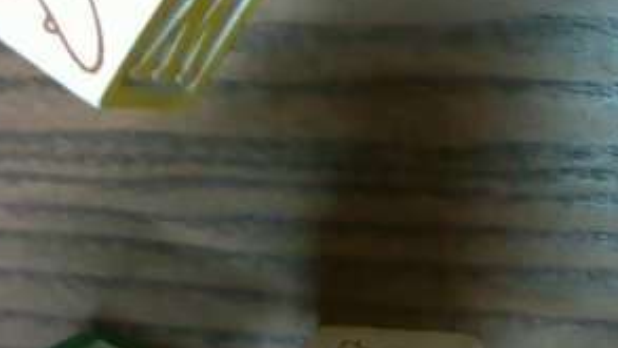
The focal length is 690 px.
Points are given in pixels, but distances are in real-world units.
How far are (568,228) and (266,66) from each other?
0.190 ft

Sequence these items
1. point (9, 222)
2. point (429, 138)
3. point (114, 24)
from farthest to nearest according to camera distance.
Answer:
point (9, 222), point (429, 138), point (114, 24)

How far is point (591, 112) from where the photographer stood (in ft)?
0.350

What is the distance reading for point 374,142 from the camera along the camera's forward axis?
0.382 ft

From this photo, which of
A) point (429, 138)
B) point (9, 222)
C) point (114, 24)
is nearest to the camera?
point (114, 24)

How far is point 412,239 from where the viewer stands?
0.381 feet

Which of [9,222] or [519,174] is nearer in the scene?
[519,174]

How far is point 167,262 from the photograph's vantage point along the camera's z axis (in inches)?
5.05

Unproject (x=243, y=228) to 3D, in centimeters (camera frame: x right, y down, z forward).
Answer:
(-1.1, 1.0, 12.4)

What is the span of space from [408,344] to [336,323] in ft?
0.050

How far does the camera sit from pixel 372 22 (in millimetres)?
115

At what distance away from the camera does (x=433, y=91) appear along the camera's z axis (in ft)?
0.371

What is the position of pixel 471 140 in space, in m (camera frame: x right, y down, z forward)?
(0.027, -0.006, 0.112)

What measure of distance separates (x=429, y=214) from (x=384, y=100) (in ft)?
0.068

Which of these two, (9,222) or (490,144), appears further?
(9,222)

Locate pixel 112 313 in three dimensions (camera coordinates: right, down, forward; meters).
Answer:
(-0.035, 0.025, 0.132)

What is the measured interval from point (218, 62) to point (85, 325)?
0.055 meters

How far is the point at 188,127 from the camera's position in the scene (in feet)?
0.409

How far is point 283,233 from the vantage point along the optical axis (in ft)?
0.401

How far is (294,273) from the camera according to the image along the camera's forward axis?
12.2 cm

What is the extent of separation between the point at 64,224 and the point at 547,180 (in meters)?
0.086
